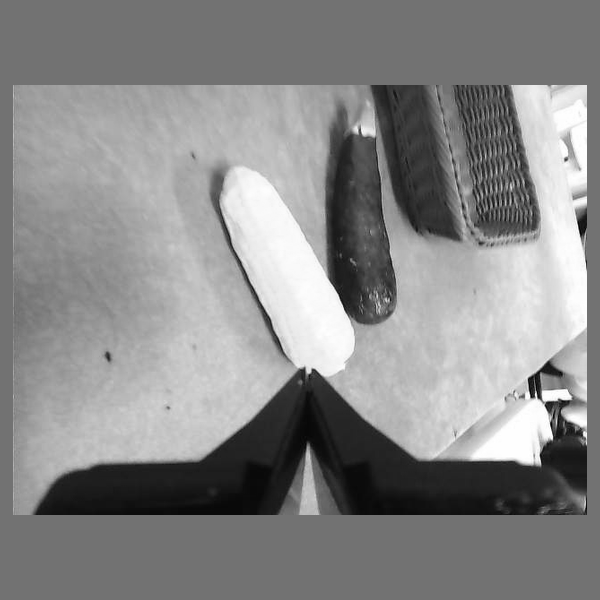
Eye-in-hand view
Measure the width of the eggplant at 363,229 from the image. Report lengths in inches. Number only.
1.5
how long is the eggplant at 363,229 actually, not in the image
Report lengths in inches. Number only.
5.9
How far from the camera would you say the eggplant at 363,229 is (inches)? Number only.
11.3
